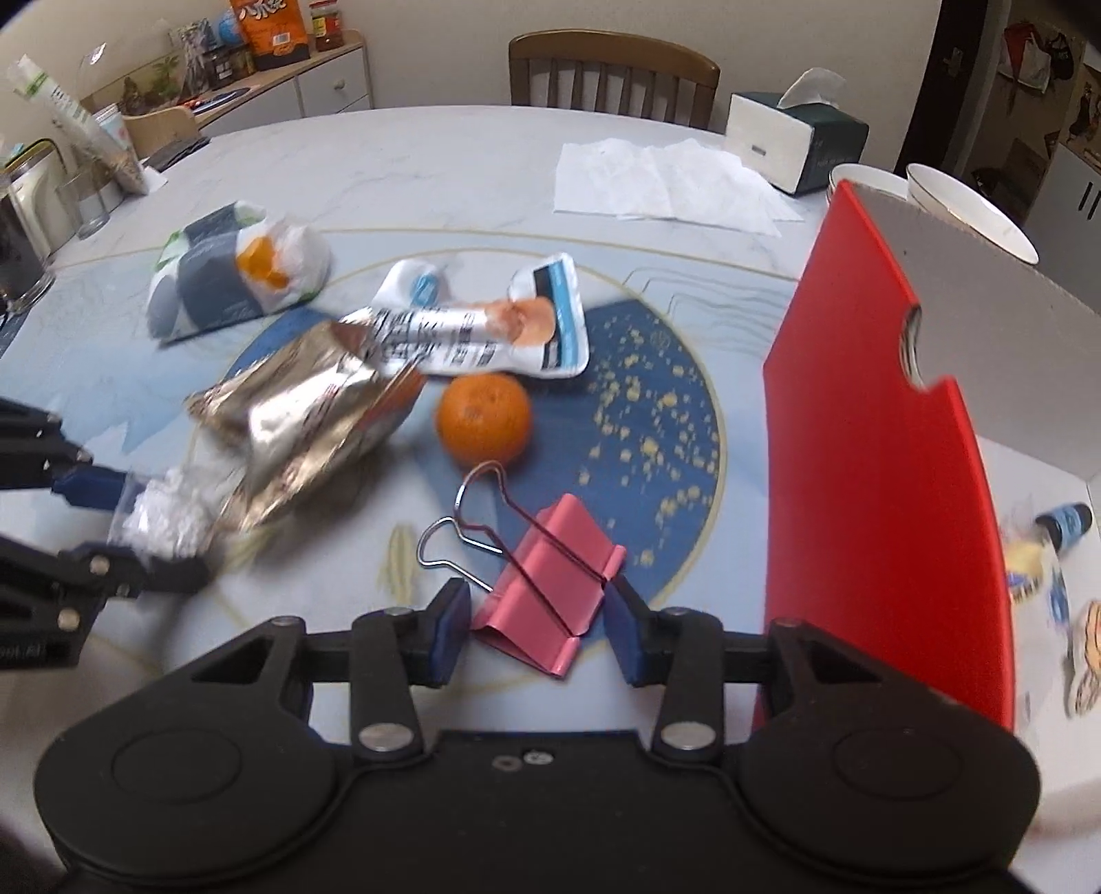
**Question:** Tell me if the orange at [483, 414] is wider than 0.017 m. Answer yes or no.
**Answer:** yes

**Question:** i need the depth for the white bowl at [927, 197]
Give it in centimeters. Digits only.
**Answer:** 21.6

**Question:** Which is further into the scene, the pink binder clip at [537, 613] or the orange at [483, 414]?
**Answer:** orange

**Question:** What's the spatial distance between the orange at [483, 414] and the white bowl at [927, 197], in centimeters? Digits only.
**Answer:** 30.4

